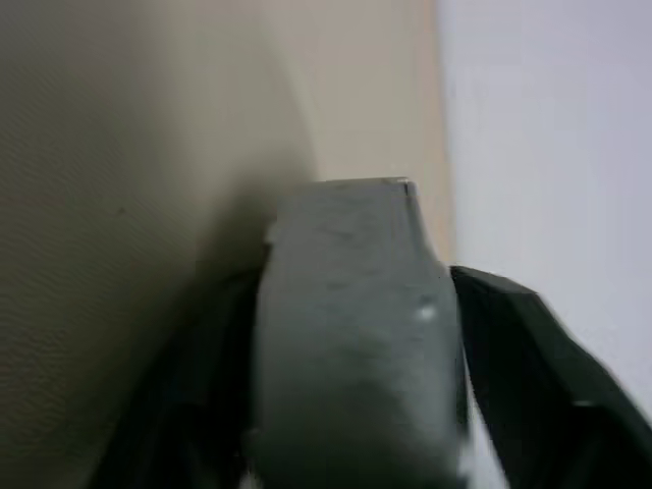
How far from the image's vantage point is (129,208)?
7.5cm

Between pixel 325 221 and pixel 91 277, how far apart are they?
0.150ft

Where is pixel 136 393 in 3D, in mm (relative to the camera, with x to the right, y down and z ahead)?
(-31, 24, 63)

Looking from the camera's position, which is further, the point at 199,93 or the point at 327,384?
the point at 199,93

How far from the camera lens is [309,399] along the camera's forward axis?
0.063 meters

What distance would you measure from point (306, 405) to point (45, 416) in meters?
0.041

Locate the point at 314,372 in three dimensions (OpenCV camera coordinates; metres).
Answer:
(-0.002, 0.020, 0.064)

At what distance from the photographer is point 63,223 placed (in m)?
0.065

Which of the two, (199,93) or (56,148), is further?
(199,93)

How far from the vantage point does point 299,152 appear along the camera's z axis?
0.442 ft

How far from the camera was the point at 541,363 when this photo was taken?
6.3 centimetres

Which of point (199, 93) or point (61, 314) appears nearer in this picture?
point (61, 314)

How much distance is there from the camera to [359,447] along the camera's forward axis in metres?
0.062

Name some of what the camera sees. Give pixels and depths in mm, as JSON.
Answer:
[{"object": "housing", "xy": [356, 337], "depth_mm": 64}]

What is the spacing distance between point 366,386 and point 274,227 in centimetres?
4.2

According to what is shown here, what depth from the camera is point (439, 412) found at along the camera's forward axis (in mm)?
63

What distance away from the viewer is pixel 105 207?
0.233ft
